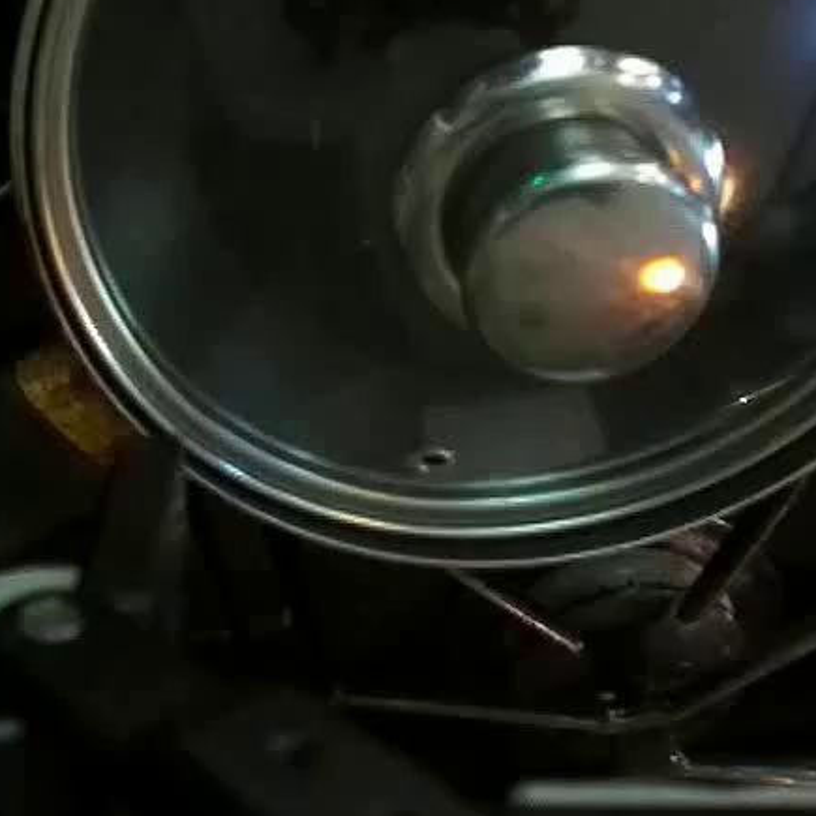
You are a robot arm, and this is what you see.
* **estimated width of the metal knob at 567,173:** 5.8 cm.
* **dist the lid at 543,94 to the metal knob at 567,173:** 2.0 cm.
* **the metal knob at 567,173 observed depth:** 22.8 cm.
